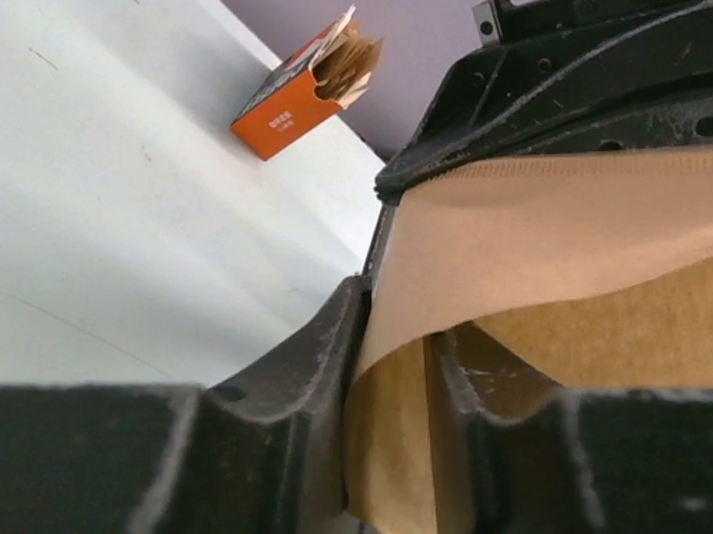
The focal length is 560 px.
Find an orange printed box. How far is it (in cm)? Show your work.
Pixel: (326, 74)
Endpoints: (245, 142), (370, 40)
Span in pixels = sqrt((370 - 245)**2 + (142 - 40)**2) = 161 px
Physical span ~ 17.6 cm
Depth = focal length * physical span / span in pixels = 560 * 17.6 / 161 = 61.2 cm
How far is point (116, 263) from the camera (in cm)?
45.9
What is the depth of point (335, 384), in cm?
8.0
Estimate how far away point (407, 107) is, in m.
0.826
